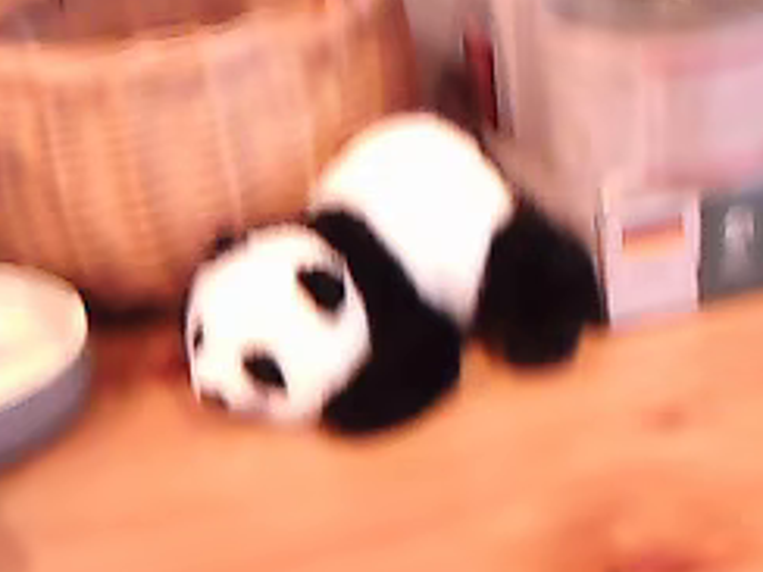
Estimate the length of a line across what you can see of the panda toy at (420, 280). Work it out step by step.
Real size: about 14.0 cm
Opposite edges: (249, 414), (525, 198)
Size in pixels = sqrt((525 - 249)^2 + (414 - 198)^2) = 350 px
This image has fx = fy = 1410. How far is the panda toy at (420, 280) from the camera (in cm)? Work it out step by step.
Distance = focal length * real size / size in pixels = 1410 * 14.0 / 350 = 56.4 cm
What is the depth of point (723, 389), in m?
0.53
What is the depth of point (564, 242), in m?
0.56
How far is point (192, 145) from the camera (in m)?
0.56
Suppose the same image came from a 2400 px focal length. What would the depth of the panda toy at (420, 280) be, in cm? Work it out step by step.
Distance = focal length * real size / size in pixels = 2400 * 14.0 / 350 = 96.0 cm
